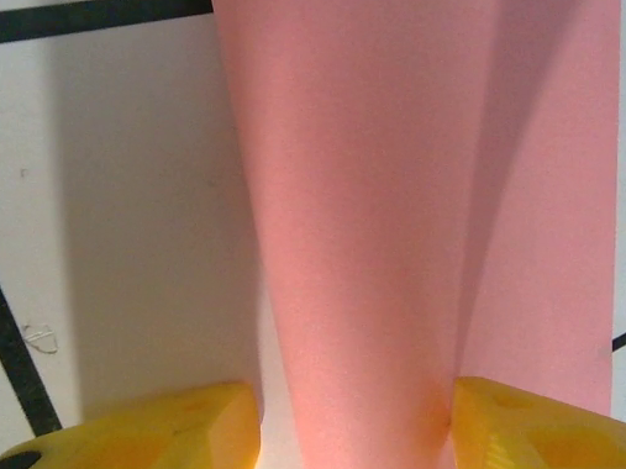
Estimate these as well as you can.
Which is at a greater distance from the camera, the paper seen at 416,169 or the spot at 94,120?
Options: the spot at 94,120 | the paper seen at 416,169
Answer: the paper seen at 416,169
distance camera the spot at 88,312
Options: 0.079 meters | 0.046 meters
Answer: 0.079 meters
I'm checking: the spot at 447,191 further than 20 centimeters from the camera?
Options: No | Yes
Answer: No
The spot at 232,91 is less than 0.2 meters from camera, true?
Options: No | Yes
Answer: Yes
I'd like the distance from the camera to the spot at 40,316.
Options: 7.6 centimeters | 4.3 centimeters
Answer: 7.6 centimeters
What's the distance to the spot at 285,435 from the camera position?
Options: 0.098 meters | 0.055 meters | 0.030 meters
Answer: 0.098 meters
